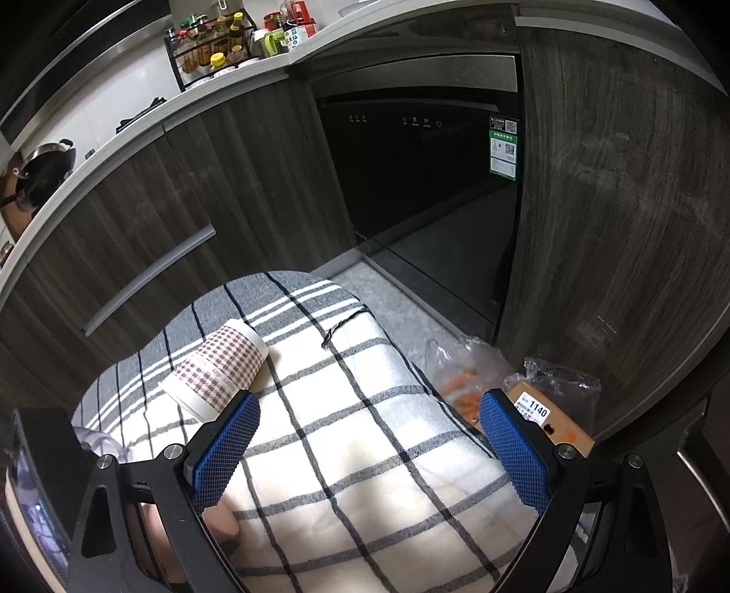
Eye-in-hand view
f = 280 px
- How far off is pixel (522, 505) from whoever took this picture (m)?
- 0.137 metres
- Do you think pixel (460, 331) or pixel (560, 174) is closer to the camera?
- pixel (560, 174)
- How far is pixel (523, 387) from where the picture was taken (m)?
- 0.429 metres
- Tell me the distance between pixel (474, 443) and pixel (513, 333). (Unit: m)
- 0.401 metres
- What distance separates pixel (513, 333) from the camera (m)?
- 0.519 metres
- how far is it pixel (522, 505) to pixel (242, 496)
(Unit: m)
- 0.215 metres
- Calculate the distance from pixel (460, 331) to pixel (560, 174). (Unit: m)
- 0.519 metres
